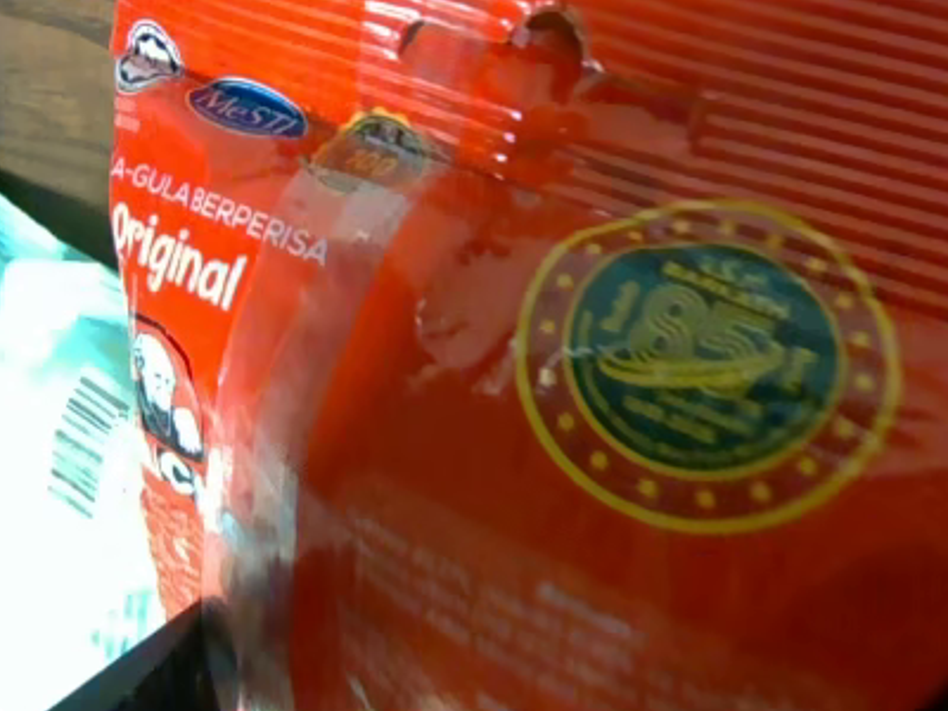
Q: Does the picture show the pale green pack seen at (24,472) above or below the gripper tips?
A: Above.
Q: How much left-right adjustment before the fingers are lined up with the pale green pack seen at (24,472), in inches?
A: 3.2 inches to the left.
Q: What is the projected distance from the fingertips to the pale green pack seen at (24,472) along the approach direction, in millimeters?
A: 43 millimeters.
